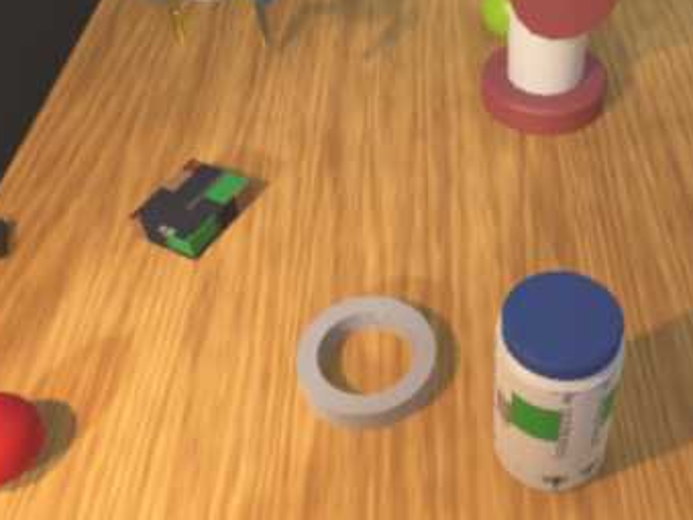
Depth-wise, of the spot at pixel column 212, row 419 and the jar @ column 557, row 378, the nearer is the jar @ column 557, row 378.
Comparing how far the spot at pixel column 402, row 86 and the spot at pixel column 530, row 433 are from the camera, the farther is the spot at pixel column 402, row 86.
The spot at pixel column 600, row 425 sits 50.8 cm from the camera.
